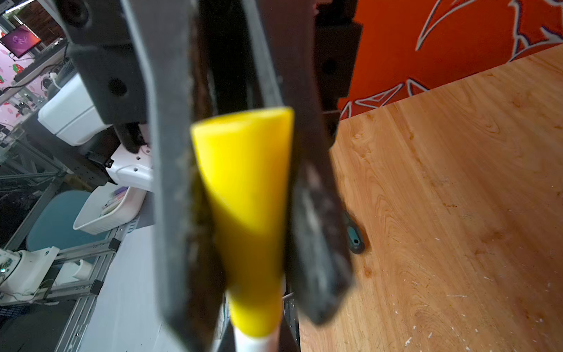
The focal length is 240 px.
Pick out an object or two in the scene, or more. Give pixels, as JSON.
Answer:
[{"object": "yellow pen cap", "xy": [248, 204]}]

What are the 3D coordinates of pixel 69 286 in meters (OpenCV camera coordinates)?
(-0.567, 0.276, 0.563)

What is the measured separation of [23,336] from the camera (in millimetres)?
558

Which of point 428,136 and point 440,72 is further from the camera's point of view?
point 440,72

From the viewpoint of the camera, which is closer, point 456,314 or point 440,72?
point 456,314

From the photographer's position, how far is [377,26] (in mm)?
508

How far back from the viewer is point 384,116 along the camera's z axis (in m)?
0.56

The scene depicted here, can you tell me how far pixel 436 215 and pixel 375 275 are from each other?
0.13 meters

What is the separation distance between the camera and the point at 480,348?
0.29 m

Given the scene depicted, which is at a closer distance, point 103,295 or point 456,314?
point 456,314

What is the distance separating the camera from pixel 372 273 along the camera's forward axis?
37.4cm

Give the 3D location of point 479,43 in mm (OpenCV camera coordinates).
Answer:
(412, -259, 551)

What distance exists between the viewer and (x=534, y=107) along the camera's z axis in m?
0.45

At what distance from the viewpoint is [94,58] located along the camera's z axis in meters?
0.07

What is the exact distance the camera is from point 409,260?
0.37 m

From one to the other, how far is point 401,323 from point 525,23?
603mm

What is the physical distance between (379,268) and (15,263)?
3.081 feet

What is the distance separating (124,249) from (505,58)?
1.01 metres
